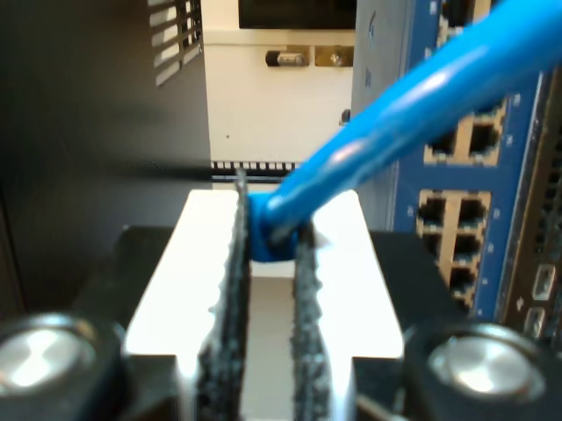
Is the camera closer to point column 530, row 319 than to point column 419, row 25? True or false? False
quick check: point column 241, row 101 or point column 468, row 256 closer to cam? Point column 468, row 256
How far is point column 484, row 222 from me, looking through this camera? 21.0 centimeters
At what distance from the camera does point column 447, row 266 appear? 21.7 centimeters
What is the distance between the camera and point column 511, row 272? 21.7 centimeters
